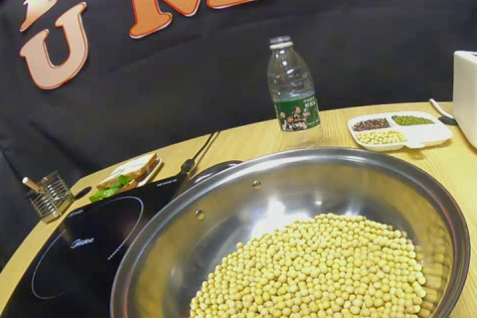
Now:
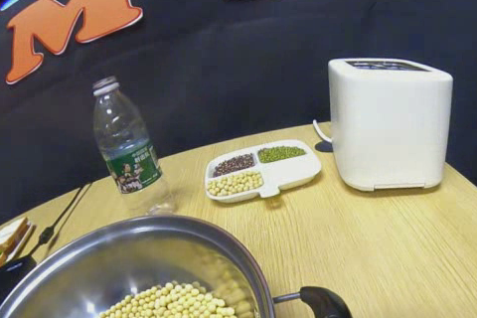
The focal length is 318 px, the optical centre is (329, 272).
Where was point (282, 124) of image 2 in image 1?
[404, 100]
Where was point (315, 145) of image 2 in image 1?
[438, 118]
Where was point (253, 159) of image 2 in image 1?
[389, 122]
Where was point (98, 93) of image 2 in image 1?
[275, 48]
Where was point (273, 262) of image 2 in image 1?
hidden
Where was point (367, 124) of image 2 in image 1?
out of view
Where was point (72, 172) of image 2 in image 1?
[197, 122]
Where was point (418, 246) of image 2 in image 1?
out of view
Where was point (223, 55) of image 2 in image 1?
[351, 34]
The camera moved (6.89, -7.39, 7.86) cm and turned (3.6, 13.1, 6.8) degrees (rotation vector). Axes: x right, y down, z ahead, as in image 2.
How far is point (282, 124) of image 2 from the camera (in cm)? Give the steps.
Match in image 1: (404, 100)
Lens distortion: too large to triangulate
Depth by eye ~ 60.3 cm
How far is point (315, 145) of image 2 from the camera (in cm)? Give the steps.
Match in image 1: (438, 118)
Lens distortion: too large to triangulate
Depth by eye ~ 46.3 cm
